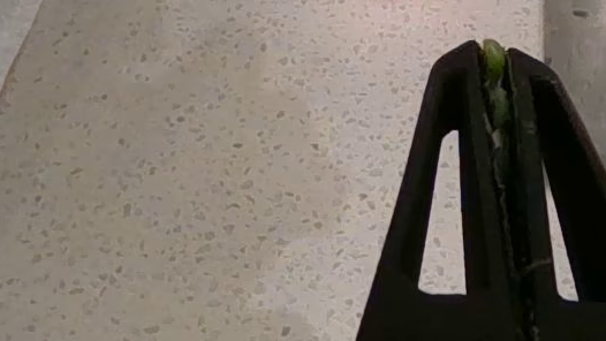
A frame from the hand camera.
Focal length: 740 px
lens-to-pixel column 234, row 103 distance: 34.1 centimetres
lens-to-pixel column 256, row 204 distance: 31.9 centimetres
lens-to-pixel column 336, row 2 distance: 35.7 centimetres
lens-to-pixel column 240, row 203 distance: 32.0 centimetres
lens-to-pixel column 25, row 204 distance: 33.2 centimetres
lens-to-pixel column 356, row 99 distance: 33.3 centimetres
pixel column 105, row 164 range from camera: 33.6 centimetres
pixel column 105, row 164–pixel column 336, row 2 distance: 12.8 centimetres
